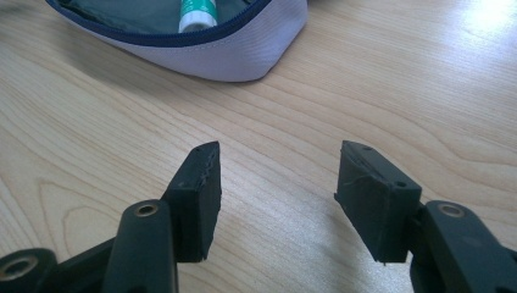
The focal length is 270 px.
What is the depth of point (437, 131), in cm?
13.5
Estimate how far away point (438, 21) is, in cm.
19.0
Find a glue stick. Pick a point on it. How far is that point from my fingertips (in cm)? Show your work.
Where the fingertips would meet: at (279, 161), depth ≈ 11.2 cm
Glue stick: at (198, 15), depth ≈ 16.9 cm
Ahead = object depth - fingertip depth = 16.9 - 11.2 = 5.7 cm
Right of the fingertips ≈ -4.7 cm
Down from the fingertips ≈ -9.0 cm
Straight-line distance = √(ahead² + right² + down²) = √(5.7² + (-4.7)² + (-9.0)²) = 11.6 cm
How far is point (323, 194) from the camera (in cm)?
12.1
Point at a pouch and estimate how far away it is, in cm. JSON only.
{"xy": [231, 51], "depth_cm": 14.7}
